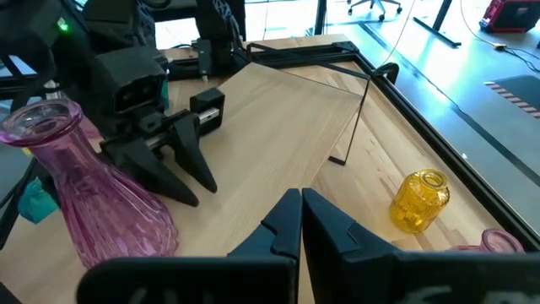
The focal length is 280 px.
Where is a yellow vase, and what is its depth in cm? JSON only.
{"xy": [423, 198], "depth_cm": 36.0}
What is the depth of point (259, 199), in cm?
27.4
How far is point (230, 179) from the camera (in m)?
0.29
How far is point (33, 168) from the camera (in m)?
0.48
